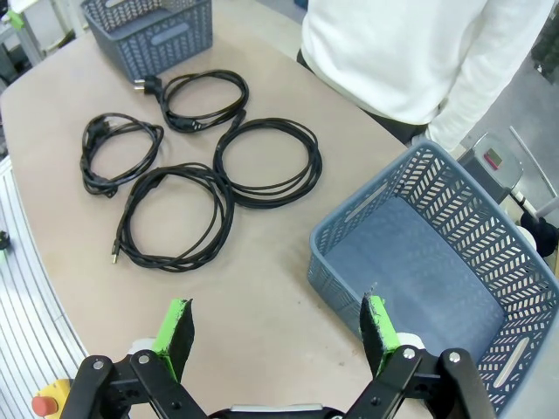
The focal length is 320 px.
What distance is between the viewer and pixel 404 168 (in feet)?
1.272

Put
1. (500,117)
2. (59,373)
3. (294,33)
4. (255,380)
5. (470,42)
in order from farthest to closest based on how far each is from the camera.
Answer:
(294,33)
(500,117)
(59,373)
(470,42)
(255,380)

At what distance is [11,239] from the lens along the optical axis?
552 millimetres

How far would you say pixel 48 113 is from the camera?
1.733 feet

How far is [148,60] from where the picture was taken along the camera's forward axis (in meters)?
0.525

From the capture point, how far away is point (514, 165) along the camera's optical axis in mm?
1129

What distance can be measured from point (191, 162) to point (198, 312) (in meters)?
0.213

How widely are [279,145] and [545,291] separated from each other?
462 millimetres

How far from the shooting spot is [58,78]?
576mm

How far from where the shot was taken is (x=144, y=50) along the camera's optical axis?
1.637ft

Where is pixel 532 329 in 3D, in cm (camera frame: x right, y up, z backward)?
(33.4, -14.9, -29.9)

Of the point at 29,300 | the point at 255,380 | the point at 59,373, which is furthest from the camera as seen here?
the point at 29,300

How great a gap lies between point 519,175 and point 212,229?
1.354 meters

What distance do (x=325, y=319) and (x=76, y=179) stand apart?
45.9cm

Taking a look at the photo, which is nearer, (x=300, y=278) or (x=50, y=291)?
(x=300, y=278)

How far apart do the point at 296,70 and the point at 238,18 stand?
82.28 inches

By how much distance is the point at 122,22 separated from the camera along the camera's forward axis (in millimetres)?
653

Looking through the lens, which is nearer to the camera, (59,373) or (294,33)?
(59,373)

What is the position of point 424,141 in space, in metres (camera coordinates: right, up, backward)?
(0.183, 0.094, -0.363)

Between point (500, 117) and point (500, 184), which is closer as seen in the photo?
point (500, 184)

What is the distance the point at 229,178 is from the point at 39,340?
0.510m

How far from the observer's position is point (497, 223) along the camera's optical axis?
0.338 meters

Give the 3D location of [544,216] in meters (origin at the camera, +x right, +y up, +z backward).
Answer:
(1.538, 0.003, -1.363)
